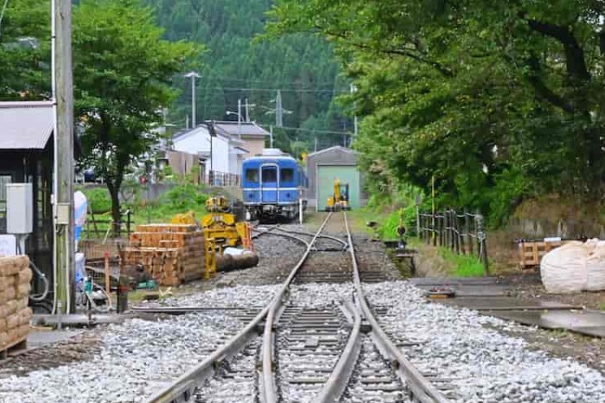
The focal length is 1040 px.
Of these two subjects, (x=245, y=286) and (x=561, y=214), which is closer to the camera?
(x=245, y=286)

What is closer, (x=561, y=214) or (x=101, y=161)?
(x=561, y=214)

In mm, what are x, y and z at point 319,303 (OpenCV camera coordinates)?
(270, 1636, 16805)

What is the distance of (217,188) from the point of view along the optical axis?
216ft

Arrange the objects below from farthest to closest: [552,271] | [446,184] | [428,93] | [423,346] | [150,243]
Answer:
1. [446,184]
2. [428,93]
3. [150,243]
4. [552,271]
5. [423,346]

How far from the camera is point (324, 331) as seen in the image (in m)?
13.1

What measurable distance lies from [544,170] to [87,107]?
50.1 feet

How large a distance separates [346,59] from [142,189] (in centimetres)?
2698

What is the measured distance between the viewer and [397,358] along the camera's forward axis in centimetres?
1004

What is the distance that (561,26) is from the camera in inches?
887

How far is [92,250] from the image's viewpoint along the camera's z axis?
27727 mm

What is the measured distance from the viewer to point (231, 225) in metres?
28.4

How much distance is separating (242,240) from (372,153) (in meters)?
21.9

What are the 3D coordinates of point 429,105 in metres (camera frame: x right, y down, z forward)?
(3.18, -2.40, 26.30)

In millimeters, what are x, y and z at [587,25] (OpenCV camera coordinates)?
(6419, -3969, 23761)

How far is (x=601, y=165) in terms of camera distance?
23079mm

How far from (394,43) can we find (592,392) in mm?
18961

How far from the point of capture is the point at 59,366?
10.4m

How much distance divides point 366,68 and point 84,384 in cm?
2223

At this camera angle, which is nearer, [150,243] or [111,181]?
[150,243]

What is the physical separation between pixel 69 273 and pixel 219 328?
234 cm

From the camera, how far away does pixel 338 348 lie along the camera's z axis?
38.0ft

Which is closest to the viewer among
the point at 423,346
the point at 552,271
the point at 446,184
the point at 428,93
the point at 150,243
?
the point at 423,346
